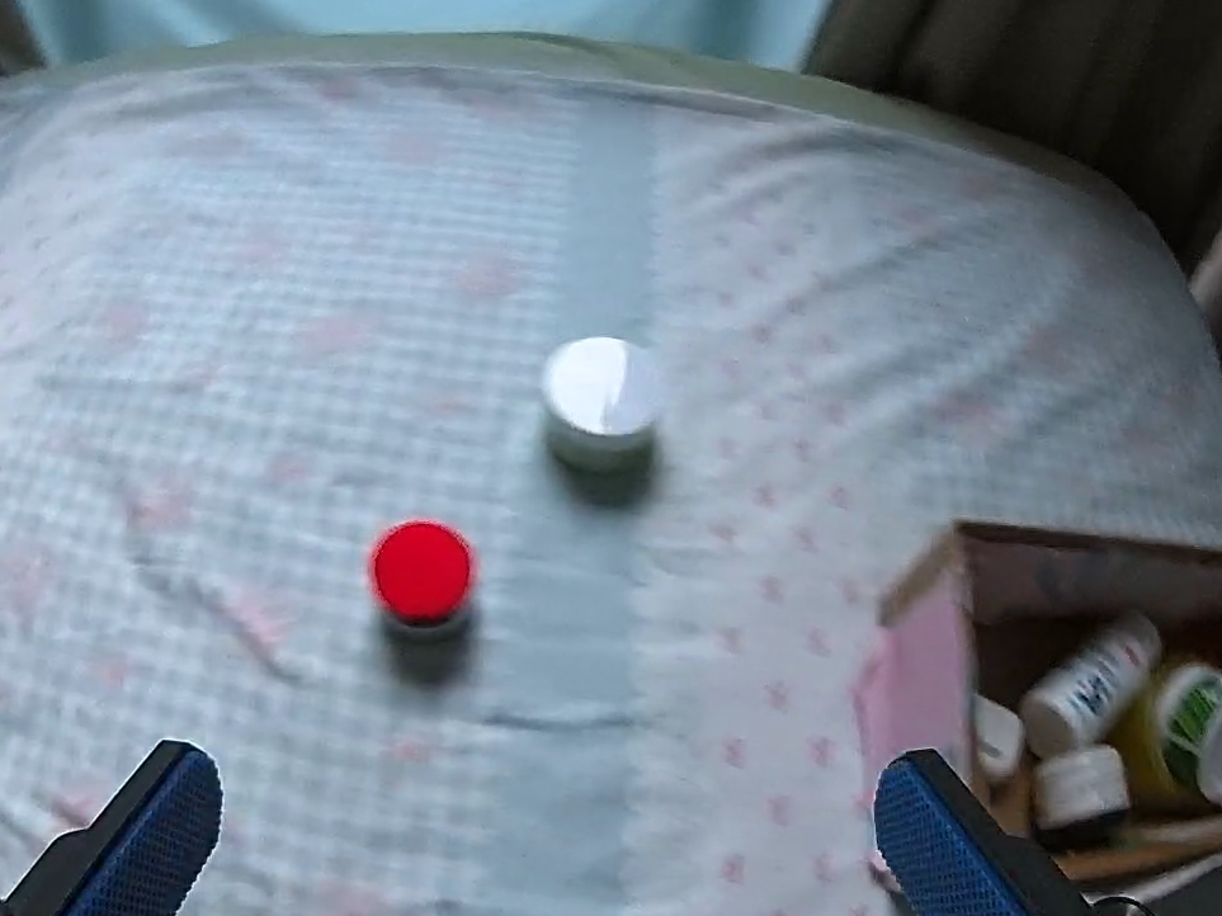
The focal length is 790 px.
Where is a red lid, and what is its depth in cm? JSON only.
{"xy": [421, 574], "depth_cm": 38.3}
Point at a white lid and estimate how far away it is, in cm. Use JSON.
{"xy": [603, 399], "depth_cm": 43.0}
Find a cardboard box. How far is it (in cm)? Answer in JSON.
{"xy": [1123, 567], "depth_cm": 35.2}
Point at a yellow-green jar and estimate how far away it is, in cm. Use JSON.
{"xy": [1193, 726], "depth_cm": 31.8}
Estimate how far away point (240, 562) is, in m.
0.415
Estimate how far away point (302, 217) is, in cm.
53.6
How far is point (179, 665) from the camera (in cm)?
38.6
